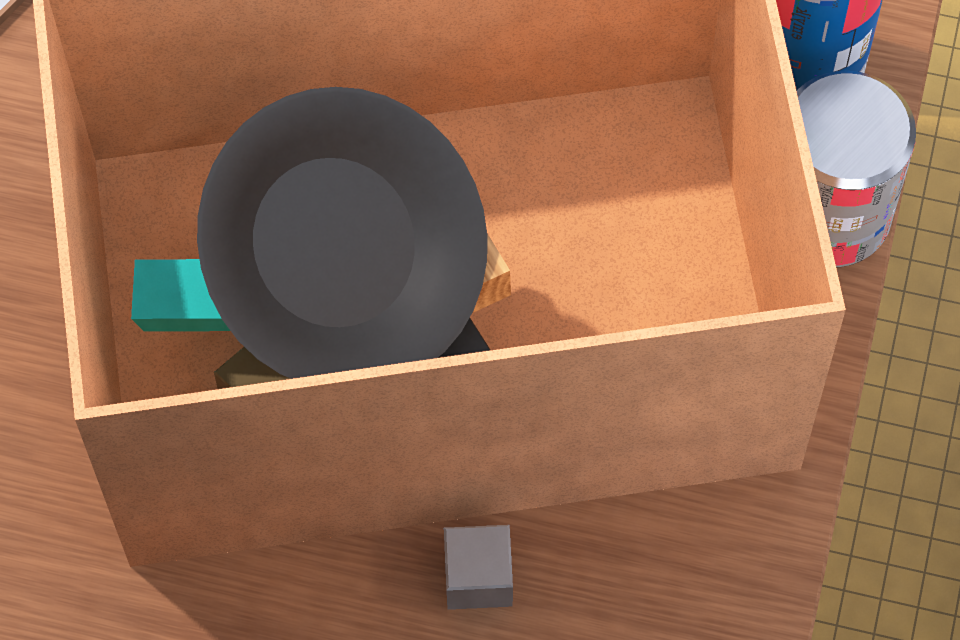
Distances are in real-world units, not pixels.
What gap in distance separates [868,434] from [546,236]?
2.601 ft

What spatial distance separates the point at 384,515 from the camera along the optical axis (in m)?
1.527

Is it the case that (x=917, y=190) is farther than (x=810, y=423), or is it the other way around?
(x=917, y=190)

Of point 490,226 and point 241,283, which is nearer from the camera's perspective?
point 241,283

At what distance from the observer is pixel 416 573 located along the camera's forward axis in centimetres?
153.8

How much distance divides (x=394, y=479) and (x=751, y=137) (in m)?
0.277

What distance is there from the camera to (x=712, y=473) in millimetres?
1546

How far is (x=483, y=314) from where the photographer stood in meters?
1.598

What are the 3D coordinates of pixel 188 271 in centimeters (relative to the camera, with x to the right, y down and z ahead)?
(-15.7, -2.6, 149.5)

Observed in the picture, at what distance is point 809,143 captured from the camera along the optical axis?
152.1 centimetres

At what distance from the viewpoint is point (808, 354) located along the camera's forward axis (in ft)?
4.613

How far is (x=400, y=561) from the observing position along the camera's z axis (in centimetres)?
154.1

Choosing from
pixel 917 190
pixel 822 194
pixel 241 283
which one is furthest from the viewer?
pixel 917 190

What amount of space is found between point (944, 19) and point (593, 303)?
1006 millimetres

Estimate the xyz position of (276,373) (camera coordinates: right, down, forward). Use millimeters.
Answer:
(-112, 29, 1522)

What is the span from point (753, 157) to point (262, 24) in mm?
282

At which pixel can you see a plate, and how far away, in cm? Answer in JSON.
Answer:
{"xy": [341, 234], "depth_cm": 146.5}

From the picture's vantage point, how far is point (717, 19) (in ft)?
5.242
